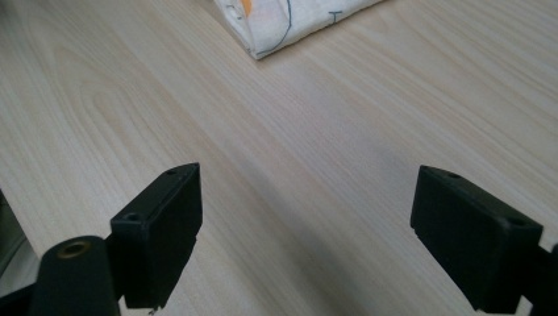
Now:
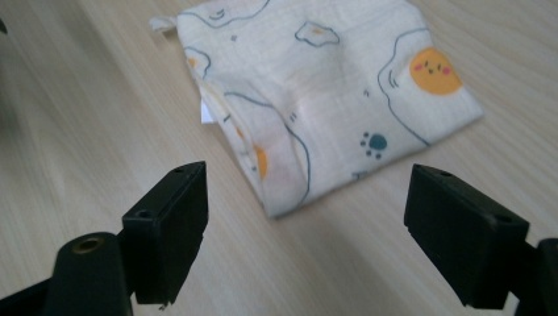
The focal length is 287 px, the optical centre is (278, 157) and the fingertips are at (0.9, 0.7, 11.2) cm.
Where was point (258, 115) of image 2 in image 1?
out of view
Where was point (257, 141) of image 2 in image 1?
out of view
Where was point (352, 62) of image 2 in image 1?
out of view
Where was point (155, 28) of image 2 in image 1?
out of view
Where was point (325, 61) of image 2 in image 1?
out of view
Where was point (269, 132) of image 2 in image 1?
out of view
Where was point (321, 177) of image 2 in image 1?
[301, 14]
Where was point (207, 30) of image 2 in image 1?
out of view
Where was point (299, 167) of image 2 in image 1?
[280, 6]
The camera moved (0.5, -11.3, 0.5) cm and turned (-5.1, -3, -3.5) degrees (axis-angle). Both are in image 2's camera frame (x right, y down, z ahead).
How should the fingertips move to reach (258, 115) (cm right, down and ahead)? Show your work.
Same point in image 1: out of view, so can't triangulate
Depth by eye ≈ 16.4 cm
Right of the camera = (x − centre x) × depth / focal length = (258 − 278) × 16.4 / 287 = -1.1 cm
Down from the camera = (y − centre y) × depth / focal length = (115 − 157) × 16.4 / 287 = -2.4 cm
From the fingertips = (right, down, depth) − fingertips = (-1.1, -2.4, 16.4) − (0.9, 0.7, 11.2) = (-2.0, -3.1, 5.2) cm
Is that point where the fingertips would close? no
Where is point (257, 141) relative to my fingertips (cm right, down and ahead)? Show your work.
Same point in image 1: out of view, so can't triangulate
Depth by eye ≈ 16.3 cm
Right of the camera = (x − centre x) × depth / focal length = (257 − 278) × 16.3 / 287 = -1.2 cm
Down from the camera = (y − centre y) × depth / focal length = (141 − 157) × 16.3 / 287 = -0.9 cm
From the fingertips = (right, down, depth) − fingertips = (-1.2, -0.9, 16.3) − (0.9, 0.7, 11.2) = (-2.1, -1.6, 5.1) cm
Is that point where the fingertips would close? no
